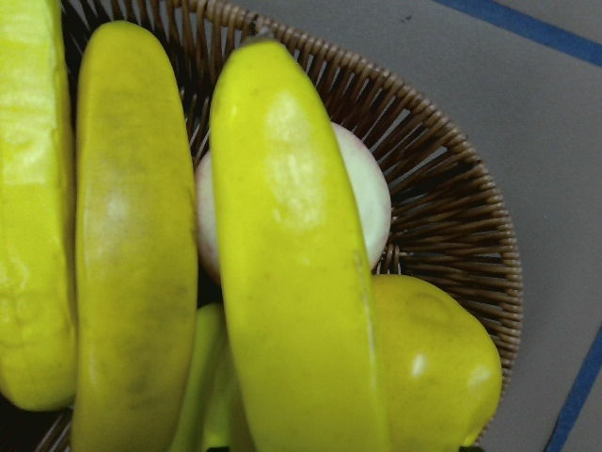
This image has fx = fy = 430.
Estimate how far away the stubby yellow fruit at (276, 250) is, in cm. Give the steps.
Actual size ~ 3.7 cm
Opposite edges: (220, 257), (362, 240)
Apparent size = sqrt((362 - 220)**2 + (257 - 240)**2) = 143 px
Distance from the camera = focal length * actual size / apparent size = 430 * 3.7 / 143 = 11.1 cm
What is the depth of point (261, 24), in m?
0.172
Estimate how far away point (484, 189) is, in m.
0.179
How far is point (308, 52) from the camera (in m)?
0.175
